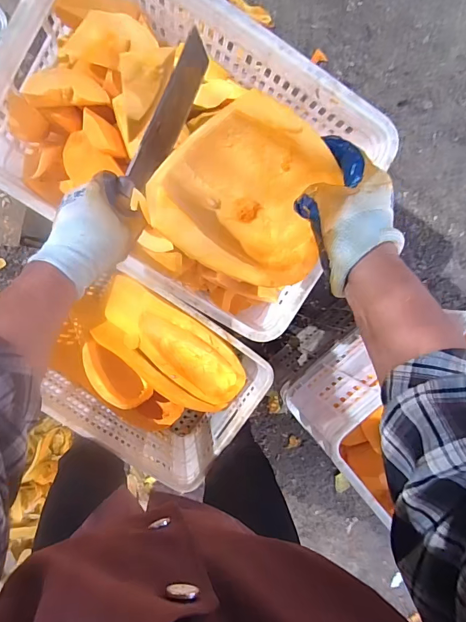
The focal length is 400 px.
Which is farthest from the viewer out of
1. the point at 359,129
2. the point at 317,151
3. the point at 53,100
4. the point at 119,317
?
the point at 119,317

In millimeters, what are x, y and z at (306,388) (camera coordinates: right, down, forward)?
(157, 174, 901)

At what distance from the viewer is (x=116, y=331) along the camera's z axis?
96.0 centimetres

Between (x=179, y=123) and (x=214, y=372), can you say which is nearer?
(x=179, y=123)

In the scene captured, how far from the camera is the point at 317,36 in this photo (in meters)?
1.145

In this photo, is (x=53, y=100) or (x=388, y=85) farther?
(x=388, y=85)

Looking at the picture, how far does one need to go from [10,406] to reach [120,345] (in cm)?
69.5

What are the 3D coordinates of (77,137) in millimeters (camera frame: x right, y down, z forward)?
(-237, -259, 595)

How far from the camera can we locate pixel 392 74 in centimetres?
118.1

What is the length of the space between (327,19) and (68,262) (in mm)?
1150

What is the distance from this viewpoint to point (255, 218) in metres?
0.420

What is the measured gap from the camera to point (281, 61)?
57.5 centimetres

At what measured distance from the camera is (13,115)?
0.577 meters

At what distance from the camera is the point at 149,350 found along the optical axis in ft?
3.180

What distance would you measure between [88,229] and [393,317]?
0.919ft

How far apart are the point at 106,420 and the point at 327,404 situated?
546 mm

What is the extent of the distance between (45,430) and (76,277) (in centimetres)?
92.8

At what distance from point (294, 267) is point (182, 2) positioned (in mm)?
449

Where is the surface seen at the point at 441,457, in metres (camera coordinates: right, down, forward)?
(0.133, 0.096, 0.270)

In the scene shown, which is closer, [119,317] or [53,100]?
[53,100]

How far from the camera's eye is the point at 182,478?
0.929 m

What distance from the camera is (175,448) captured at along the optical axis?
1077mm

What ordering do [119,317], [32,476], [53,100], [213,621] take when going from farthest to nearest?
[32,476] > [119,317] > [53,100] > [213,621]
